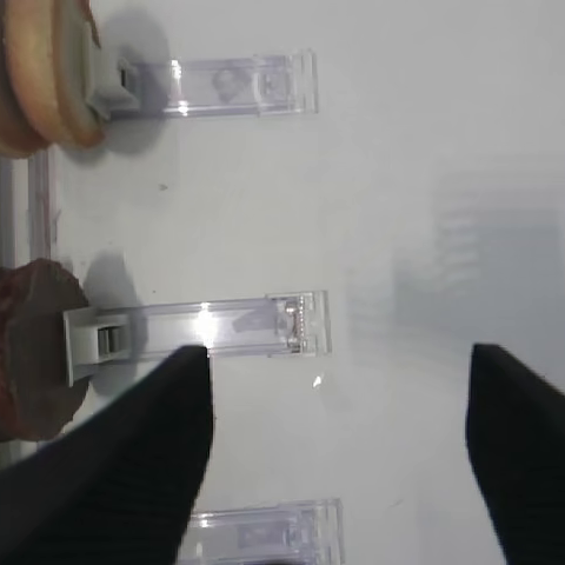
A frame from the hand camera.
the patties located at x=20, y=353 L-R distance from jaws - 0.15 metres left
the patties located at x=20, y=353 forward separation from the fingertips along the tool axis - 0.13 metres
